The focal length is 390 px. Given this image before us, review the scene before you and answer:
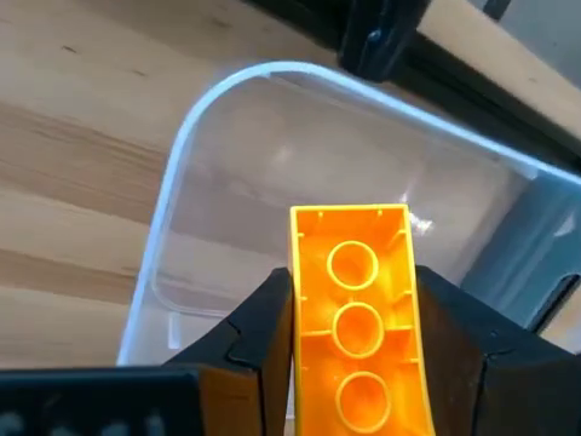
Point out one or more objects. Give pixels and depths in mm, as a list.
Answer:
- yellow-orange block (355, 321): 96 mm

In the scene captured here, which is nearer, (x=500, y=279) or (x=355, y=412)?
(x=355, y=412)

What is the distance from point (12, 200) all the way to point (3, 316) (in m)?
0.057

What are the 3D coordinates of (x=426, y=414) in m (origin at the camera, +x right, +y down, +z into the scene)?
(0.030, 0.043, 0.083)

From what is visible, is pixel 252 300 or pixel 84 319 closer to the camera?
pixel 252 300

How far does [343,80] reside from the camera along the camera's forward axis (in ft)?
0.515

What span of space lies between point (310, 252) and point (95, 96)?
0.102 meters

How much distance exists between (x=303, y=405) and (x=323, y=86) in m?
0.121

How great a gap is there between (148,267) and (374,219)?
4.75 inches

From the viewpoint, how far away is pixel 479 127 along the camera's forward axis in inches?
7.42

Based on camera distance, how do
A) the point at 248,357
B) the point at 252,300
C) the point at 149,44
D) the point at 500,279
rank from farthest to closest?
the point at 500,279
the point at 149,44
the point at 252,300
the point at 248,357

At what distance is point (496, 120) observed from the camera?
7.44 inches

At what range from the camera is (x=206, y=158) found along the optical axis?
0.166 meters

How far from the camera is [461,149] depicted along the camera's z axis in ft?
0.635

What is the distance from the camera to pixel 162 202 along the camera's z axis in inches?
6.70

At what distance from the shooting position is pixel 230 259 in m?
0.194

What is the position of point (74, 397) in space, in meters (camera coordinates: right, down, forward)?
(-0.020, 0.017, 0.038)

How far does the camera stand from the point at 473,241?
228mm
